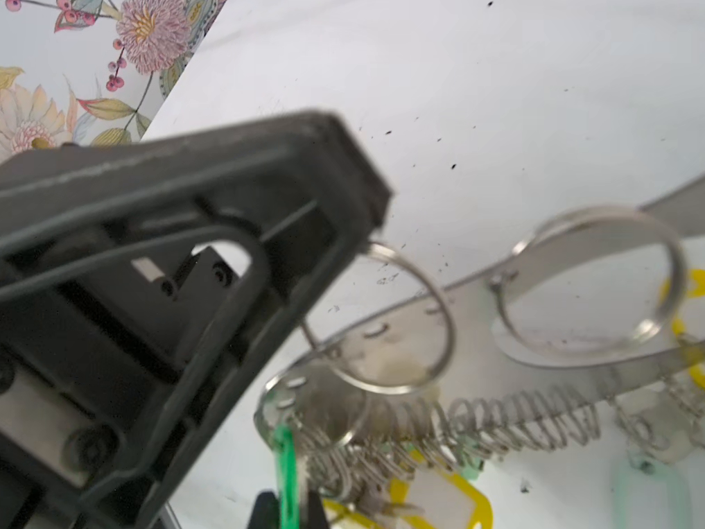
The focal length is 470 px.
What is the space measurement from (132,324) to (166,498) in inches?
1.22

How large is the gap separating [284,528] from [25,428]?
4.8 centimetres

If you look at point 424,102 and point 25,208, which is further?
point 424,102

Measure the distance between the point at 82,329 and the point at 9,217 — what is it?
0.079 ft

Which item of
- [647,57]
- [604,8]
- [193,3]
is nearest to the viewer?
[647,57]

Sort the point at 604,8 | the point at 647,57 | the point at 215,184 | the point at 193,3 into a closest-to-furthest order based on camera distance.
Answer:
the point at 215,184 → the point at 647,57 → the point at 604,8 → the point at 193,3

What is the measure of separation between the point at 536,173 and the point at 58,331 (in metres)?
0.25

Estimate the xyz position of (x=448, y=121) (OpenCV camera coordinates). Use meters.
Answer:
(0.057, -0.085, 0.304)

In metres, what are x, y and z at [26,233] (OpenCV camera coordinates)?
(-0.043, -0.004, 0.055)

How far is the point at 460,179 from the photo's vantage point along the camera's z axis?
28.6 cm

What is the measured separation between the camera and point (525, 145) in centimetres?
27.6

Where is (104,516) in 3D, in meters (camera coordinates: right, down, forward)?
(-0.048, 0.045, 0.083)

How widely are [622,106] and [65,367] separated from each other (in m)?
0.28

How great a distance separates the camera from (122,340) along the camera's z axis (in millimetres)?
85

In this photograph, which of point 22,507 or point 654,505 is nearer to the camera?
point 22,507

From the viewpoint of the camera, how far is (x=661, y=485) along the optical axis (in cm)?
20.2

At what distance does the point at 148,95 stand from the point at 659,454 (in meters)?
0.56

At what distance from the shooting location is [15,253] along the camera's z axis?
0.06 m

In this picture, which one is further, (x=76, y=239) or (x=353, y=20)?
(x=353, y=20)

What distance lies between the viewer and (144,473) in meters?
0.08

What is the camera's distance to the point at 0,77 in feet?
1.38

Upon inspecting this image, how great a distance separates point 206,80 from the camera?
459 millimetres

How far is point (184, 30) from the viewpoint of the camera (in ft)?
1.74
